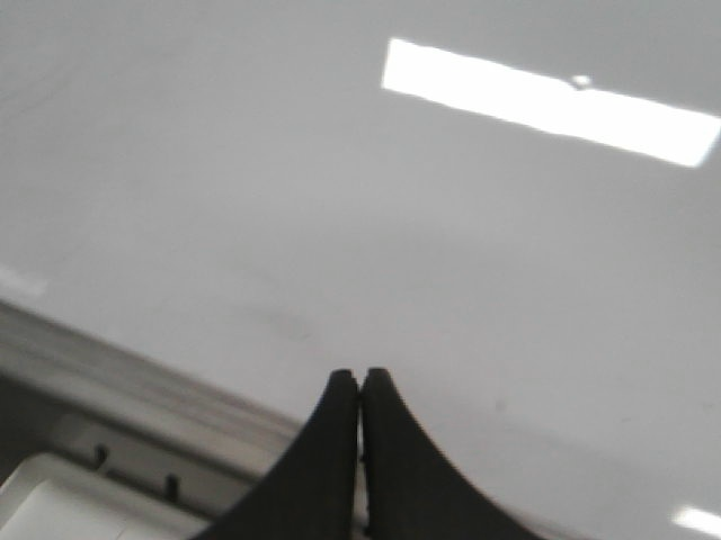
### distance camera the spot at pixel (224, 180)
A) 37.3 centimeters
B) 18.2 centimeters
B) 18.2 centimeters

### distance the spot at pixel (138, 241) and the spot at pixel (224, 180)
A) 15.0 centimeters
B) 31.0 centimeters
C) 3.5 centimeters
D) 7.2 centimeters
C) 3.5 centimeters

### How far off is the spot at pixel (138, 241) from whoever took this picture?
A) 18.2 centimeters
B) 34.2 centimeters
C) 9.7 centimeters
A) 18.2 centimeters

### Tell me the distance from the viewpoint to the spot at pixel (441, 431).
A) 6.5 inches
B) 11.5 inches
A) 6.5 inches

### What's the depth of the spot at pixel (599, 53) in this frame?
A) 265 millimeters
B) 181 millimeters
B) 181 millimeters

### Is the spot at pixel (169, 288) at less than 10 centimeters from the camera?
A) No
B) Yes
A) No

